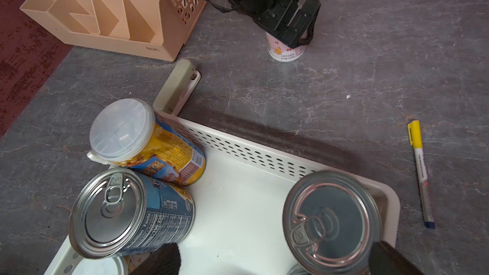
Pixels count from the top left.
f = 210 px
Question: Left or right of the gripper: the basket at pixel (251, 152)? Answer in JSON.
Answer: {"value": "left"}

Question: What is the projected distance from the fingertips to the basket at pixel (251, 152) along the approach direction, in meters? Answer in JSON.
Answer: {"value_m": 0.175}

